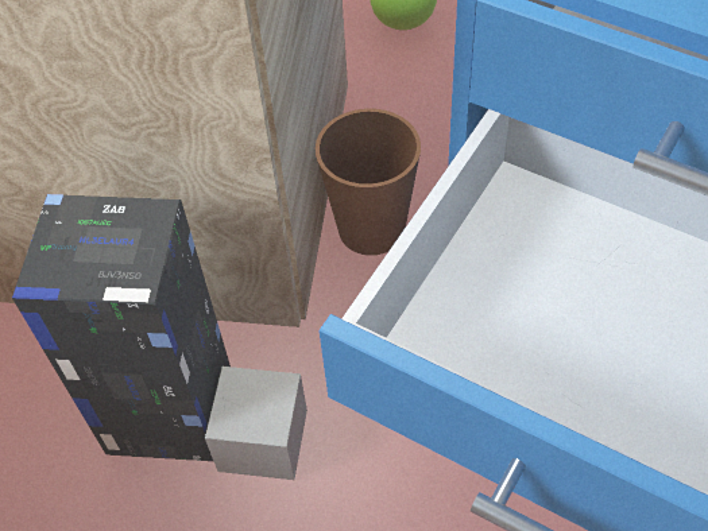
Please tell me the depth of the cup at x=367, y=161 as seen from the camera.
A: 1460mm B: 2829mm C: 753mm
C
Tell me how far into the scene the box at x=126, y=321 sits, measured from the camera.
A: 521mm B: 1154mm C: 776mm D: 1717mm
A
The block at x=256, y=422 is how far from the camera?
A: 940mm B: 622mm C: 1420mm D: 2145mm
B
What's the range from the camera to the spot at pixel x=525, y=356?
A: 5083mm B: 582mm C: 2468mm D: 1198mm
B
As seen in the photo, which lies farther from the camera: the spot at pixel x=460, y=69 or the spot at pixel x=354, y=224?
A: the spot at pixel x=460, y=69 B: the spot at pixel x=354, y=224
B
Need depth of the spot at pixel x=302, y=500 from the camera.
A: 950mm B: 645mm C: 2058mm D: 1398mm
B
